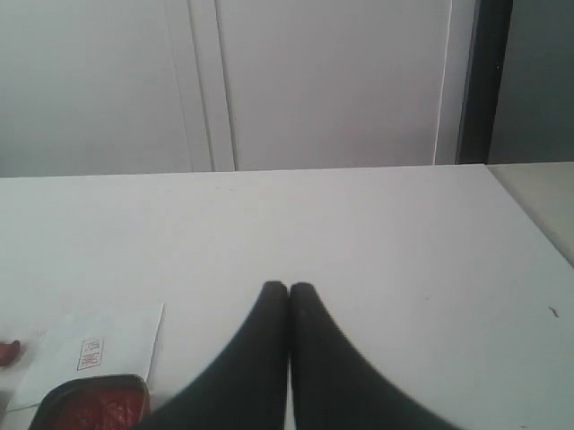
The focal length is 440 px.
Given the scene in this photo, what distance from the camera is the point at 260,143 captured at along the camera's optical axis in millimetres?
868

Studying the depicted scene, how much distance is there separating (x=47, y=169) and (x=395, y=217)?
723 millimetres

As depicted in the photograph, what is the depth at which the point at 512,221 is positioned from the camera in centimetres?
56.3

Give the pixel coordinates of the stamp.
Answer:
(7, 352)

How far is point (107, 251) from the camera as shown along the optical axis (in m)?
0.565

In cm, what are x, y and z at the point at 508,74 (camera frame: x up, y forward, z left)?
(22.5, 83.3, -41.5)

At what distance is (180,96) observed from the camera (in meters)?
0.839

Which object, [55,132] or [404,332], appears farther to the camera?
[55,132]

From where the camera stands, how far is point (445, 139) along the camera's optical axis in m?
0.842

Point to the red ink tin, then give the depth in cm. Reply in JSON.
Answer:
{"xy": [91, 404], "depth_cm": 36.1}

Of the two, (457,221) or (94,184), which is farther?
(94,184)

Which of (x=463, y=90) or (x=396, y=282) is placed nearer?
(x=396, y=282)

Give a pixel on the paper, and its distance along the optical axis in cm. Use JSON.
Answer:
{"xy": [94, 352], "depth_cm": 41.9}

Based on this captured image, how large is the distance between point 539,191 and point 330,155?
368 millimetres

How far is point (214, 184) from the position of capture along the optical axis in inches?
28.12

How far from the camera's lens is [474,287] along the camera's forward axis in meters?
0.459

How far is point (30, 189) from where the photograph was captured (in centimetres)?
74.6

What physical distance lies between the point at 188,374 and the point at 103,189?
1.409 ft

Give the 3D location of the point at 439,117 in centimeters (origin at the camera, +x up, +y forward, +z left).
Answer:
(14.4, 82.4, -28.5)

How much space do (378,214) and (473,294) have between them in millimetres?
178
